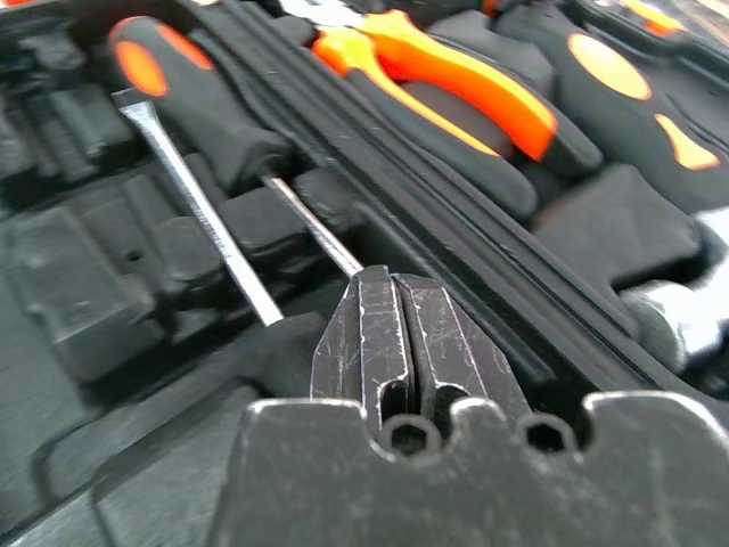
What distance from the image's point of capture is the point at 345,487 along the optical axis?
4.4 centimetres

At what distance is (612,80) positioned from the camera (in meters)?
0.163

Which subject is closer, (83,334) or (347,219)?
(83,334)

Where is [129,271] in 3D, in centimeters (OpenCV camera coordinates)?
(-5.7, 0.0, 11.1)

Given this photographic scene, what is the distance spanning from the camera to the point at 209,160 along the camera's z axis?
0.445 feet

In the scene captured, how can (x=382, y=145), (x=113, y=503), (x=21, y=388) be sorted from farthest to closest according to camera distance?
1. (x=382, y=145)
2. (x=21, y=388)
3. (x=113, y=503)

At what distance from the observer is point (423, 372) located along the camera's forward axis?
0.068m

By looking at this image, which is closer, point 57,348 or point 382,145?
point 57,348

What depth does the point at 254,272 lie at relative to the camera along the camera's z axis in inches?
4.65

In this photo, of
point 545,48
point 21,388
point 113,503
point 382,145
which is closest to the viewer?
point 113,503

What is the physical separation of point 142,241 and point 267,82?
0.221 feet

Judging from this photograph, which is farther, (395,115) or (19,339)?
(395,115)

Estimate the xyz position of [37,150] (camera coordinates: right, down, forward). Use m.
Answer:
(-0.101, -0.038, 0.139)

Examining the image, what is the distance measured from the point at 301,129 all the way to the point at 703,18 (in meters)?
0.226

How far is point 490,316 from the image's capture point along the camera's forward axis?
11.0 cm

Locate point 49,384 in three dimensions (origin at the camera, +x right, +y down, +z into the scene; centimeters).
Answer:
(-7.5, 2.7, 10.7)

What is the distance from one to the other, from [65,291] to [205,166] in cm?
5.2

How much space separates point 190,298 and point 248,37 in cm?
10.7

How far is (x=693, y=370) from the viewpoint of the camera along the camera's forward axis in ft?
0.362

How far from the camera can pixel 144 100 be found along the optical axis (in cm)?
14.6

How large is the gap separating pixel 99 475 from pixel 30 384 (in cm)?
3.5

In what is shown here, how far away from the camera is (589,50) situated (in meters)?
0.172
